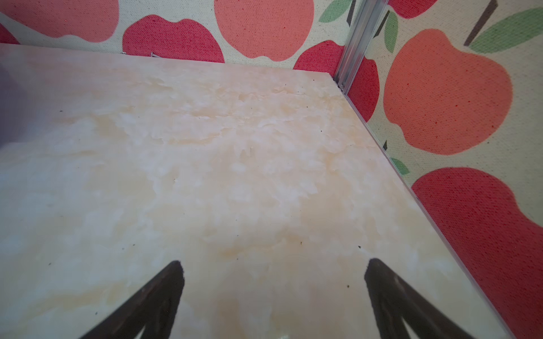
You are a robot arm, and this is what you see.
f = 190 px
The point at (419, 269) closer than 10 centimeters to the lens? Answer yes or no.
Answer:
No
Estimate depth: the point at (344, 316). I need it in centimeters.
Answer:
~14.1 centimeters
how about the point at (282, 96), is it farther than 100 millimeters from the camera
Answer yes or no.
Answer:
Yes
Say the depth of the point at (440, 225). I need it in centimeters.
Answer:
~26.3 centimeters
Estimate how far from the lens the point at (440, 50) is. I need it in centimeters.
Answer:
~26.0 centimeters
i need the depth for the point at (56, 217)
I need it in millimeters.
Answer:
~151 millimeters
